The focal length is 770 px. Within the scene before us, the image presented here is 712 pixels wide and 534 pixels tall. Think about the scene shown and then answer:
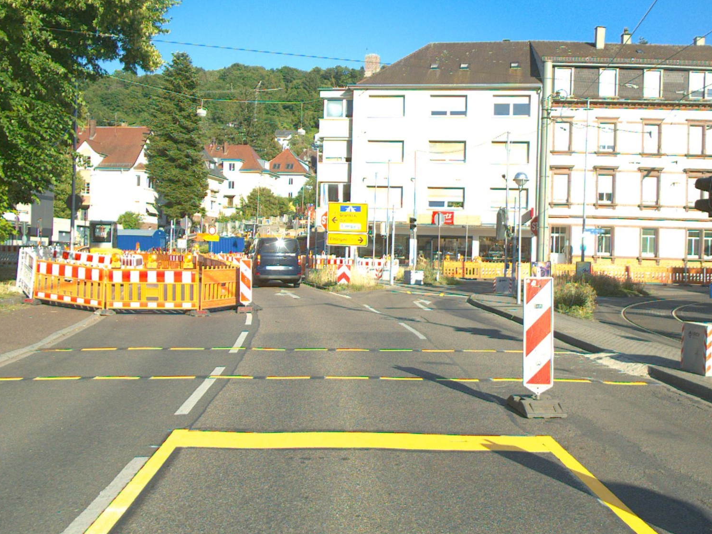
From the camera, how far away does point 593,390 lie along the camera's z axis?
8739 mm

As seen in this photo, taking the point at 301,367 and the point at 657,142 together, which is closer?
the point at 301,367

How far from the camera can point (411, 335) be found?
14.1 metres

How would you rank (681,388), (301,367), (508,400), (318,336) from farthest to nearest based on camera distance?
(318,336) > (301,367) > (681,388) > (508,400)

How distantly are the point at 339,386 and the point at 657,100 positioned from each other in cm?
4738

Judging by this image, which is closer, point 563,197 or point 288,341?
point 288,341

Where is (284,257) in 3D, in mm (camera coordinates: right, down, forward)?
(-2877, -384, 31131)

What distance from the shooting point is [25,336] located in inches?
536

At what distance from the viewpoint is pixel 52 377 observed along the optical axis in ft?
30.2

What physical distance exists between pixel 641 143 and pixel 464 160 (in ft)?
38.6

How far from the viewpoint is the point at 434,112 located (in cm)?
5638

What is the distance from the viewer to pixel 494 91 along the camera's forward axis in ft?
168

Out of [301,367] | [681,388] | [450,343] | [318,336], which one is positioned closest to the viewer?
[681,388]

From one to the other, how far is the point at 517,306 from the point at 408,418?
47.5ft

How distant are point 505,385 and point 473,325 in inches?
282

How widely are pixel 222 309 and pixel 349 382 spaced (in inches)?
452

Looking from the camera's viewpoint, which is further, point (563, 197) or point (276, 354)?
point (563, 197)

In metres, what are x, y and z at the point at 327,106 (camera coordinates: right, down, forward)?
(-2.00, -10.77, 54.30)

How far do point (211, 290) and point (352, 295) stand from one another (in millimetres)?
8926

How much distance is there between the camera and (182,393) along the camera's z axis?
829 cm

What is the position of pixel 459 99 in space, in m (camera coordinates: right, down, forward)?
(7.02, -10.80, 51.85)

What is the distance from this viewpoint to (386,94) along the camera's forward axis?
173ft

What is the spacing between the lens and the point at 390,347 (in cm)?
1225
